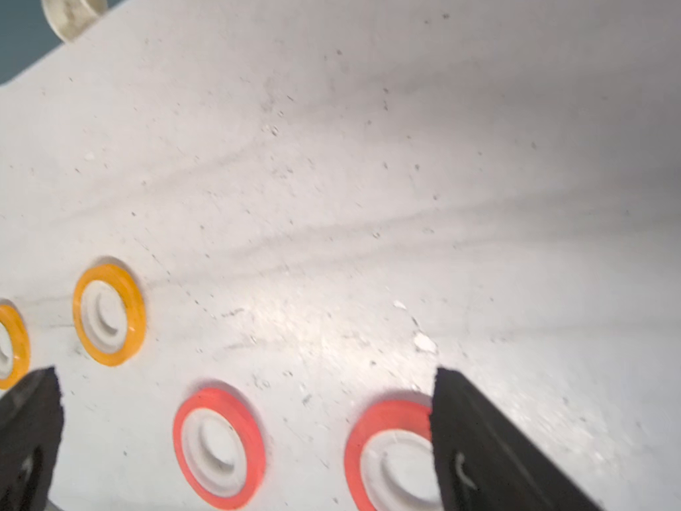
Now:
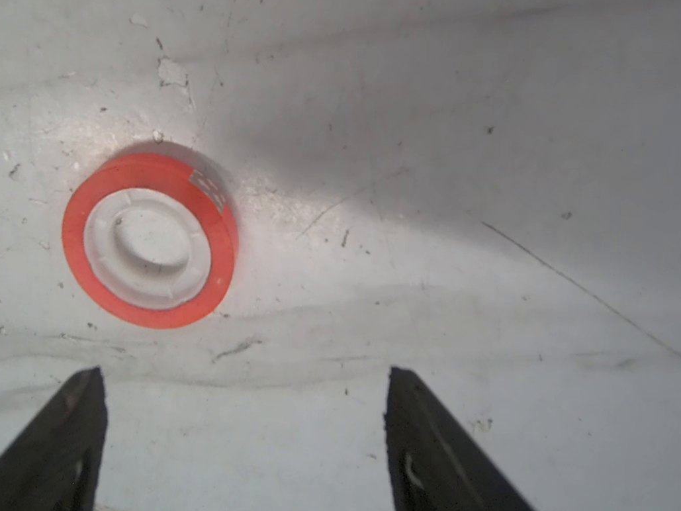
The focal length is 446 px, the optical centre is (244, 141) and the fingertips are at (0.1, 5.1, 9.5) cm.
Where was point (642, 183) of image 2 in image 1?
out of view
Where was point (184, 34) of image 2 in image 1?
[433, 317]
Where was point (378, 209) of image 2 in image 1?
[630, 484]
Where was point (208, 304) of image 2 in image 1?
out of view
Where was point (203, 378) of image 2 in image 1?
out of view
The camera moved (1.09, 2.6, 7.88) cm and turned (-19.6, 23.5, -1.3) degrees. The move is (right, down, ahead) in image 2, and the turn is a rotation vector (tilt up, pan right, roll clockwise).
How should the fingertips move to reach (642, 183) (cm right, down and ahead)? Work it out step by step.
In image 1: out of view, so can't triangulate
Estimated depth ≈ 11.5 cm
Right of the camera = (x − centre x) × depth ÷ focal length = (642 − 244) × 11.5 ÷ 446 = 10.3 cm
Down from the camera = (y − centre y) × depth ÷ focal length = (183 − 141) × 11.5 ÷ 446 = 1.1 cm
Offset = (right, down, depth) − fingertips = (10.3, 1.1, 11.5) − (0.1, 5.1, 9.5) = (10.2, -4.0, 2.0) cm
Between the fingers? no
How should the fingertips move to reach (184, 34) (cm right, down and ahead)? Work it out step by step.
In image 1: (433, 317)
Lens distortion: small, but non-square pixels can throw off triangulation
Estimated depth ≈ 11.9 cm
Right of the camera ≈ -1.6 cm
Down from the camera ≈ -2.7 cm
Offset = (right, down, depth) − fingertips = (-1.6, -2.7, 11.9) − (0.1, 5.1, 9.5) = (-1.7, -7.8, 2.4) cm
Between the fingers? no
